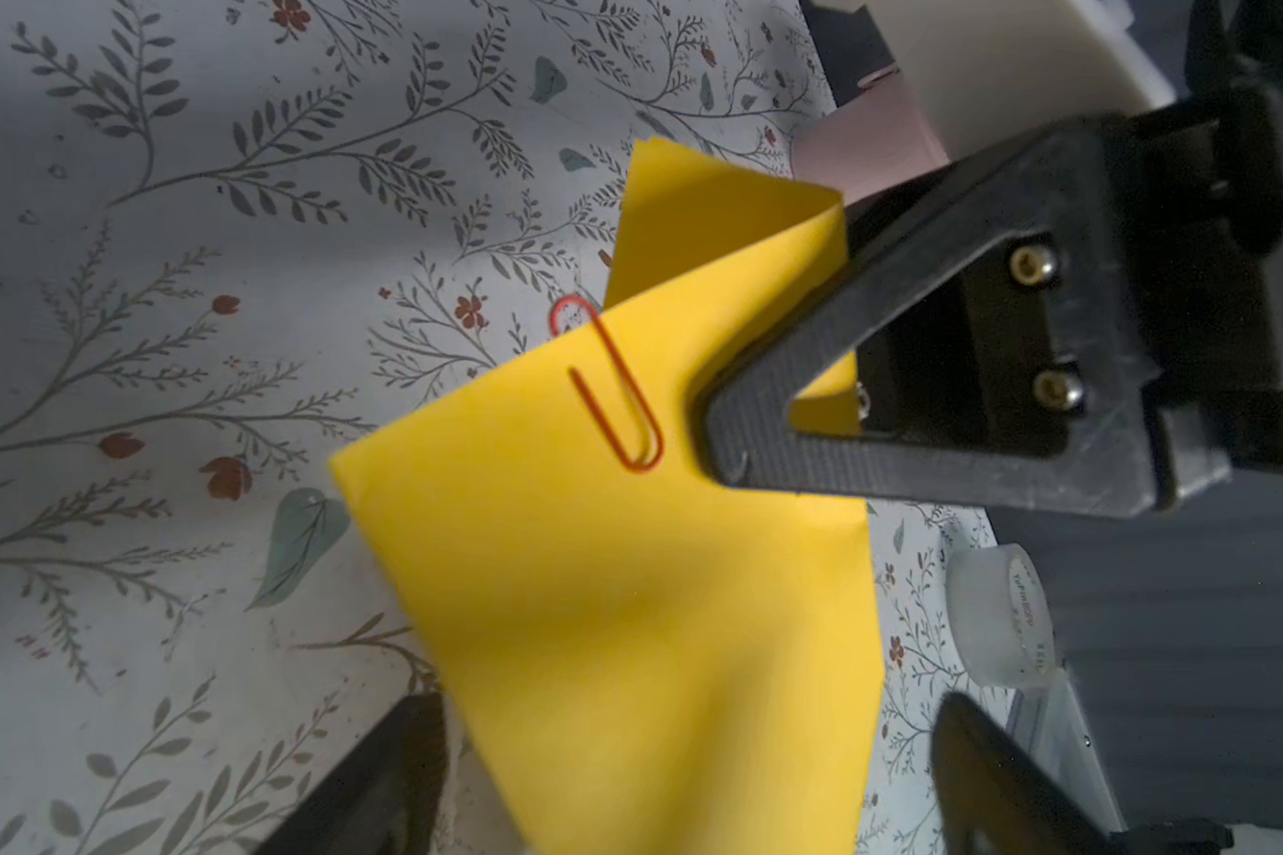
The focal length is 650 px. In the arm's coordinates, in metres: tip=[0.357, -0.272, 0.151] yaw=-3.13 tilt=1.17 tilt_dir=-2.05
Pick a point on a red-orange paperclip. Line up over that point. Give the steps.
Red-orange paperclip: pixel (606, 381)
Going straight down, the gripper lands at: (639, 724)
Gap right in the picture ≈ -0.023 m
Gap up in the picture ≈ 0.042 m
Picture right, in the arm's axes = (cos(yaw), sin(yaw)) = (cos(-3.13), sin(-3.13)) = (-1.000, -0.012)
Picture up, in the arm's axes = (-sin(yaw), cos(yaw)) = (0.012, -1.000)
Move = gap right · picture right + gap up · picture up = -0.023 · (-1.000, -0.012) + 0.042 · (0.012, -1.000) = (0.024, -0.042) m
Target = tip + move = (0.357, -0.272) + (0.024, -0.042) = (0.381, -0.314) m
Distance to move = √(0.024² + (-0.042)²) = 0.048 m
Lined up before moving (within 0.02 m)? 0.048 ≥ 0.02, so no
